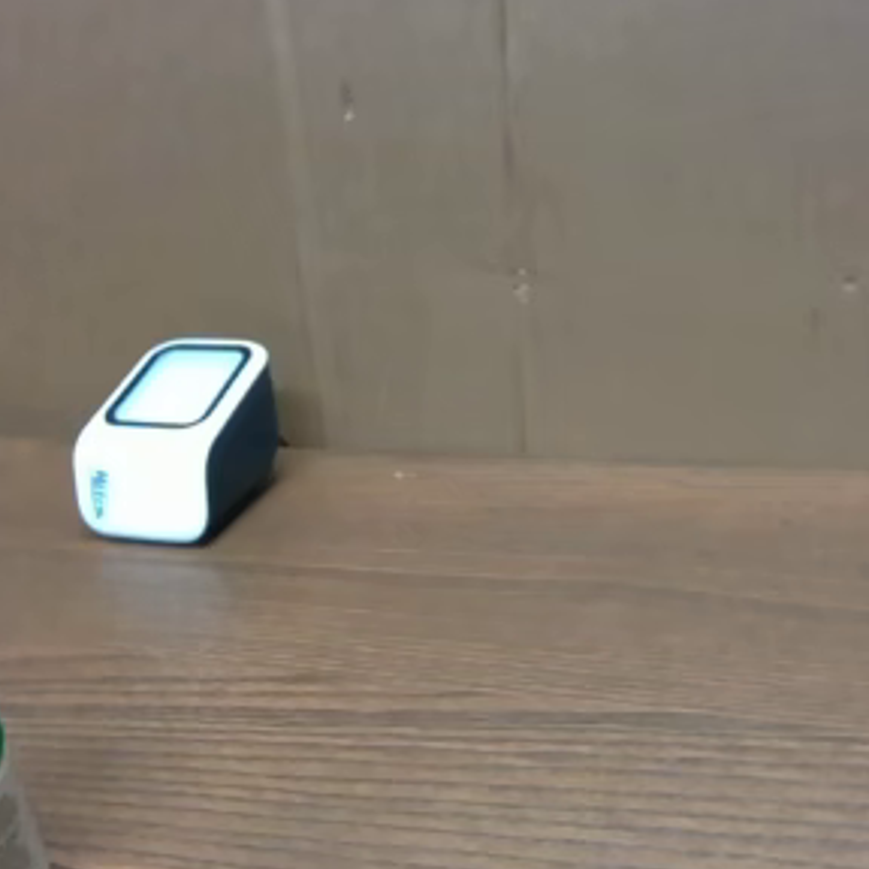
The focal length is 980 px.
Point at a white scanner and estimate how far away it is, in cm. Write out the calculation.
Pixel: (176, 439)
Edge pixels: (76, 442), (279, 442)
Size in pixels = 279 - 76 = 203 px
Real size ≈ 12.1 cm
Depth = focal length × real size / size in pixels = 980 × 12.1 / 203 = 58.4 cm
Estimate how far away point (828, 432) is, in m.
0.598
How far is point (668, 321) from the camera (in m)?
0.594
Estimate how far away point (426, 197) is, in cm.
60.2
